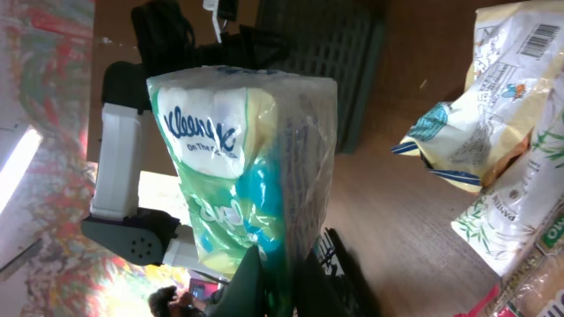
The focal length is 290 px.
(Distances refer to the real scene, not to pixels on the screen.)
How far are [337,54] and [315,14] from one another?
9.3 cm

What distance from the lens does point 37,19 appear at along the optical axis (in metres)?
2.06

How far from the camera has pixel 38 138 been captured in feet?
6.85

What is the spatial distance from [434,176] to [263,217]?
39.3 cm

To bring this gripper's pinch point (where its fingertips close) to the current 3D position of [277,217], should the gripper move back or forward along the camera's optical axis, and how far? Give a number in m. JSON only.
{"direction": "back", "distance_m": 0.020}

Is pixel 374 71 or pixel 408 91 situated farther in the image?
pixel 374 71

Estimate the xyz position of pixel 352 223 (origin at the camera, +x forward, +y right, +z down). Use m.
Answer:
(0.624, 0.161, 0.144)

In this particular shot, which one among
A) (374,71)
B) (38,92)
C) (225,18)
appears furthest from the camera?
(38,92)

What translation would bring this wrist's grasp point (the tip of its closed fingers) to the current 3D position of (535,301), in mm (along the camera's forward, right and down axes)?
(152, 222, 90)

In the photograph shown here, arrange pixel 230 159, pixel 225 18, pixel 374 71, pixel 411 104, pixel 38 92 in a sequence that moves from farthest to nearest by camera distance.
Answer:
pixel 38 92
pixel 374 71
pixel 411 104
pixel 225 18
pixel 230 159

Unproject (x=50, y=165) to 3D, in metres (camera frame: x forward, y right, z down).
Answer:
(2.295, -1.855, 0.062)

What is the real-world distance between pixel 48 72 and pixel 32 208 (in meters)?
1.12

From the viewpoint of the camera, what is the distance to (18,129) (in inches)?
80.09

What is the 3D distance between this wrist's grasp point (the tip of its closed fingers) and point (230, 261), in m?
0.02

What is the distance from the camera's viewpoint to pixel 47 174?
2305 millimetres

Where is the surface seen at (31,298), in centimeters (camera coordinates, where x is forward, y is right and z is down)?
(249.0, -217.7, 123.5)

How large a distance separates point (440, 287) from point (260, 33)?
0.40 metres

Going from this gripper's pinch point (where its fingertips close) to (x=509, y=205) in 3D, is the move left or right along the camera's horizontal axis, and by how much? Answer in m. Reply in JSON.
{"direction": "right", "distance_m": 0.202}

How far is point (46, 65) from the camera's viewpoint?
2.13 metres

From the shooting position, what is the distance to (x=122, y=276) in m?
2.64

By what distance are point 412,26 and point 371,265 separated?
44.4 centimetres

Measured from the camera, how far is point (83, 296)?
2597 millimetres

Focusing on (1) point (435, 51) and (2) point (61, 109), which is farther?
(2) point (61, 109)

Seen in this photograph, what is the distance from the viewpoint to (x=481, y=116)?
29.6cm

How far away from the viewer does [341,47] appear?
62.0 centimetres

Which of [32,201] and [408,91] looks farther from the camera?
[32,201]

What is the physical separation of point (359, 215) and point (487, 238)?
0.33 meters
